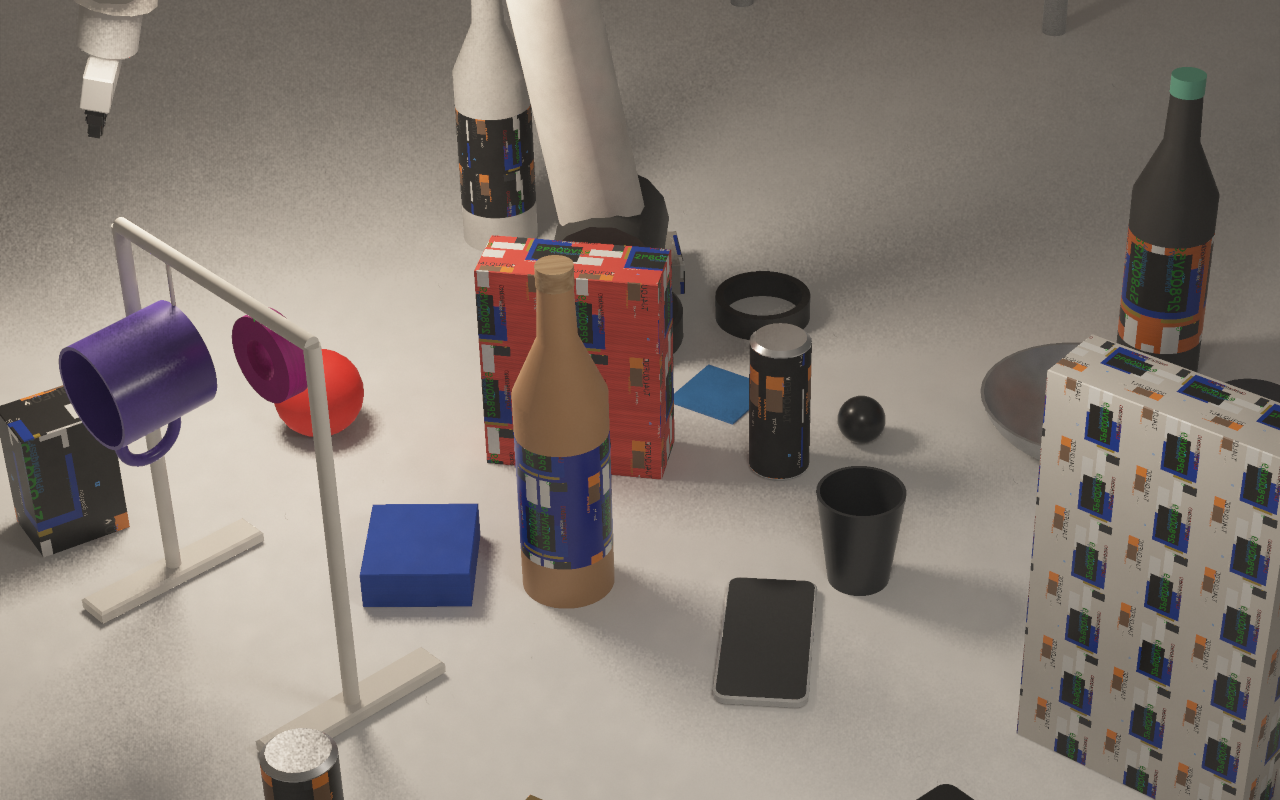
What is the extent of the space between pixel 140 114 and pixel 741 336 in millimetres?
832

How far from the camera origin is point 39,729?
6.075ft

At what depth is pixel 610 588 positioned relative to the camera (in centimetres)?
198.0

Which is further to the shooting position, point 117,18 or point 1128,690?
point 117,18

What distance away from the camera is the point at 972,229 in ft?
8.106

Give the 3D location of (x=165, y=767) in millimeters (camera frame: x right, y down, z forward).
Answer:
(-357, 276, 1813)

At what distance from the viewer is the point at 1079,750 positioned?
5.866 ft

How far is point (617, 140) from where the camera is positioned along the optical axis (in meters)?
2.167

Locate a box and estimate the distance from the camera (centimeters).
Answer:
(420, 555), 197.1 centimeters

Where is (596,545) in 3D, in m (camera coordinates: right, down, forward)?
(-0.035, 0.117, 1.939)

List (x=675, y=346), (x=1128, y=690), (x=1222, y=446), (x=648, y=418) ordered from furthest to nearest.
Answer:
(x=675, y=346)
(x=648, y=418)
(x=1128, y=690)
(x=1222, y=446)

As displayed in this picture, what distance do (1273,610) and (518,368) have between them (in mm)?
722

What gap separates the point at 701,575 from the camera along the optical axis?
1.996 m

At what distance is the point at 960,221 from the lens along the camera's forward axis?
248.5 cm

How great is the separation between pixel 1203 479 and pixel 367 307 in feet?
3.314

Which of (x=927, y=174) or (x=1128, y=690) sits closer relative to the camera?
(x=1128, y=690)

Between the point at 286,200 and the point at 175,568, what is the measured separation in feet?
2.153

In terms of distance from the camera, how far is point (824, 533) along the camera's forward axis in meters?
1.950
